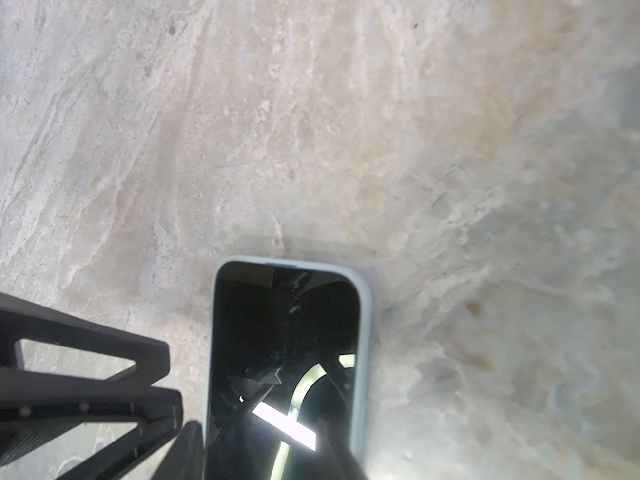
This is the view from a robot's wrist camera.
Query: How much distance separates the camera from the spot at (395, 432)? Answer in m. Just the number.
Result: 0.133
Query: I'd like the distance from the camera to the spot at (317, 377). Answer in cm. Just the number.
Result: 13.7
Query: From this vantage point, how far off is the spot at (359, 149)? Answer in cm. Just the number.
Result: 14.2
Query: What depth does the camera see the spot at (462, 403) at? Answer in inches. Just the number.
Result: 5.0
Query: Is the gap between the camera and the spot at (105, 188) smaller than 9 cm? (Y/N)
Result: N
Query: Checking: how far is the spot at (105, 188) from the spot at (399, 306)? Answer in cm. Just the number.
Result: 19.4
